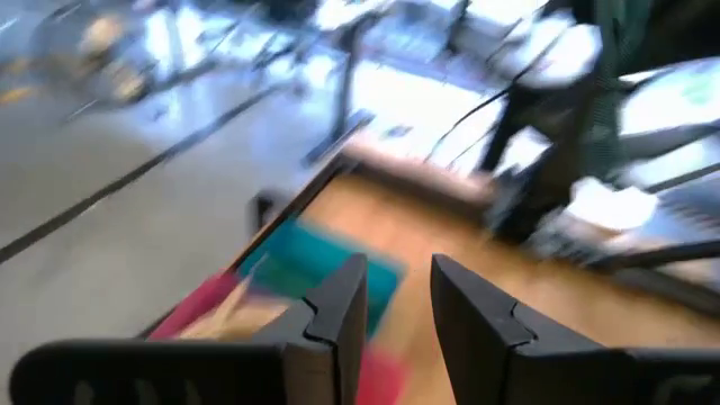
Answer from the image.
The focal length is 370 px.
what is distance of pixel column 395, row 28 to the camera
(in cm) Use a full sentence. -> Measured from the camera, pixel column 395, row 28 is 301.8 cm away.
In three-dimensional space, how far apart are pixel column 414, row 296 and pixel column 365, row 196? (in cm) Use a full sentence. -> Pixel column 414, row 296 and pixel column 365, row 196 sit about 22.9 cm from each other.
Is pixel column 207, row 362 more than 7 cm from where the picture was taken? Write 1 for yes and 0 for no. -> 0
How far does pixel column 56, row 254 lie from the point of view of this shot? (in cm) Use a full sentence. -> Pixel column 56, row 254 appears at a camera distance of 146.0 cm.
